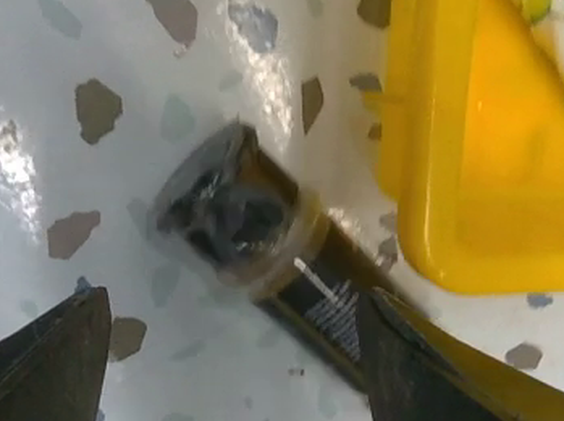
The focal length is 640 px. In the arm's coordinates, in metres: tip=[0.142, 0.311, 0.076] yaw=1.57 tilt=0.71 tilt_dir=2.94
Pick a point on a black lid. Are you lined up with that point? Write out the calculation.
Black lid: at (228, 199)
Spot straight below the gripper: (211, 266)
Offset right in the image ≈ 0.005 m
Offset up in the image ≈ 0.020 m
Image right, in the arm's axes = (cos(yaw), sin(yaw)) = (cos(1.57), sin(1.57)) = (0.001, 1.000)
Image up, in the arm's axes = (-sin(yaw), cos(yaw)) = (-1.000, 0.001)
Move = offset right × image right + offset up × image up = 0.005 × (0.001, 1.000) + 0.020 × (-1.000, 0.001) = (-0.020, 0.005) m
Goal = tip + move = (0.142, 0.311) + (-0.020, 0.005) = (0.122, 0.316) m
Distance to move = √((-0.020)² + 0.005²) = 0.021 m
Lined up (within 0.02 m)? 0.021 ≥ 0.02, so no
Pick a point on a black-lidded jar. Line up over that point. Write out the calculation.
Black-lidded jar: at (260, 229)
Spot straight below the gripper: (211, 266)
Offset right in the image ≈ 0.014 m
Offset up in the image ≈ 0.011 m
Image right, in the arm's axes = (cos(yaw), sin(yaw)) = (cos(1.57), sin(1.57)) = (0.001, 1.000)
Image up, in the arm's axes = (-sin(yaw), cos(yaw)) = (-1.000, 0.001)
Move = offset right × image right + offset up × image up = 0.014 × (0.001, 1.000) + 0.011 × (-1.000, 0.001) = (-0.011, 0.014) m
Goal = tip + move = (0.142, 0.311) + (-0.011, 0.014) = (0.131, 0.325) m
Distance to move = √((-0.011)² + 0.014²) = 0.018 m
Lined up before moving (within 0.02 m)? 0.018 < 0.02, so yes
